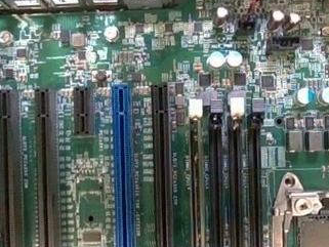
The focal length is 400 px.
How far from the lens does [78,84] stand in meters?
0.224

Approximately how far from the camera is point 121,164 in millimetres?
213

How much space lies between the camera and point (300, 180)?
0.214 meters

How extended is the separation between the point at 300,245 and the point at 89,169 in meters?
0.121

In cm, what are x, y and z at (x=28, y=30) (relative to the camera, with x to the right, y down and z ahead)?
(-7.5, -5.1, 22.7)

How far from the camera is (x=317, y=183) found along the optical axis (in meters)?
0.213

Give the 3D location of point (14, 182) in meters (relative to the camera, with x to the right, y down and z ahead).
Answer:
(-0.080, 0.032, 0.214)

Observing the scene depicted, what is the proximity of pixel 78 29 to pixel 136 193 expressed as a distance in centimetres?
9.5

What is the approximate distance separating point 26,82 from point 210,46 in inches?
4.05

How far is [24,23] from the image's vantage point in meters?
0.227

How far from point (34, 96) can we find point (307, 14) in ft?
0.504

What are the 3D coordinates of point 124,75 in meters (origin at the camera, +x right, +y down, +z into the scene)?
(-0.022, -0.026, 0.223)

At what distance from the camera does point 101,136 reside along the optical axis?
221mm

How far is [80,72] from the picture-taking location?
8.83 inches

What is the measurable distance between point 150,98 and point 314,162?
0.095m

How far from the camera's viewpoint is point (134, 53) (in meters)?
0.224

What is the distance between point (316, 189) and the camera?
213 millimetres

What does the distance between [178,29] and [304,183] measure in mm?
108
